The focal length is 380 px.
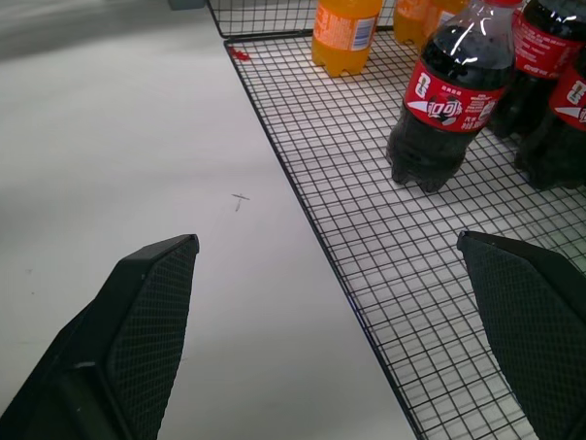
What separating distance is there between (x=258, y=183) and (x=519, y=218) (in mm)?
211

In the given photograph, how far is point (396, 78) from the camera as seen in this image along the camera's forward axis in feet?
1.35

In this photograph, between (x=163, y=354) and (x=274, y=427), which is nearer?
(x=163, y=354)

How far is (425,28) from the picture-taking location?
1.298 feet

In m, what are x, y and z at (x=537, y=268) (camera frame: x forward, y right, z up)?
(0.072, 0.047, -0.009)

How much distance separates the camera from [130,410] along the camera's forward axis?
6.2cm

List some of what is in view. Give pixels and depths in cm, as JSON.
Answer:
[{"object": "cola bottle", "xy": [450, 88], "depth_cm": 24.4}]

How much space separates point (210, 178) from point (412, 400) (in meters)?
0.20

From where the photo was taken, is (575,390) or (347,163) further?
(347,163)

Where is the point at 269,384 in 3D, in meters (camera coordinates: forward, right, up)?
(0.204, -0.013, -0.088)

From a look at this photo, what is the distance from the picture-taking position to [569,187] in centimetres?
32.7

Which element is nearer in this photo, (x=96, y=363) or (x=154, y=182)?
(x=96, y=363)

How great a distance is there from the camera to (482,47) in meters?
0.23

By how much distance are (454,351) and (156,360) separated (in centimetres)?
20.8

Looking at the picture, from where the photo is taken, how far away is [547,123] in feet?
0.95

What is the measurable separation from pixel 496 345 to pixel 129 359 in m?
0.08

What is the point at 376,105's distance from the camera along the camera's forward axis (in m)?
0.38

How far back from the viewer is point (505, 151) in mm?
355
